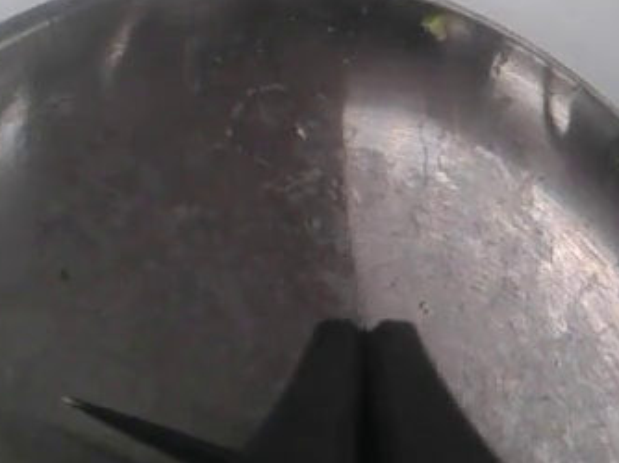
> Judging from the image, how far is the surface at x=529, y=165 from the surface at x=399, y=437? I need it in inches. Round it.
Around 6 inches.
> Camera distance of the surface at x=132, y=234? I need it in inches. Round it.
Estimated at 7 inches.
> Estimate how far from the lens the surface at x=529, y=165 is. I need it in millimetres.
237 millimetres from the camera.
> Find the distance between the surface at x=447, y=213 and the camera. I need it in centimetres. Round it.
22 centimetres, roughly.
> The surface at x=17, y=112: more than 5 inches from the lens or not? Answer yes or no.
yes
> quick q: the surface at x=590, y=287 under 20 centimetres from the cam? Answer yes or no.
no
